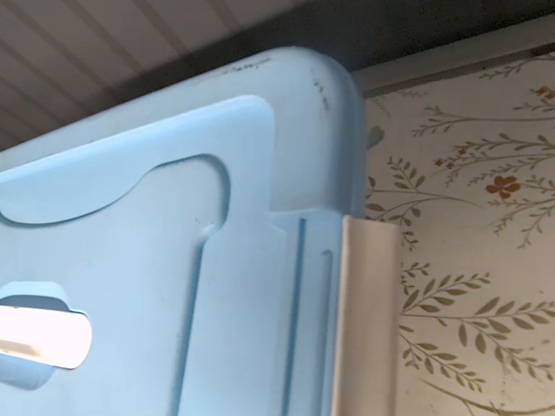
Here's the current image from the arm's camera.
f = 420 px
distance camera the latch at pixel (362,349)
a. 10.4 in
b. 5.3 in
b

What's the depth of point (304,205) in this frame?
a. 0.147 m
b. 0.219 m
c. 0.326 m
a

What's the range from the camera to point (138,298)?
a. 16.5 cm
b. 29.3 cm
a

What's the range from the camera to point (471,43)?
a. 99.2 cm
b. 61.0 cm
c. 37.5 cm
c

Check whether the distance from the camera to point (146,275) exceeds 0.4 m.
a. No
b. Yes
a

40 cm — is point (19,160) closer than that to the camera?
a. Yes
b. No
a

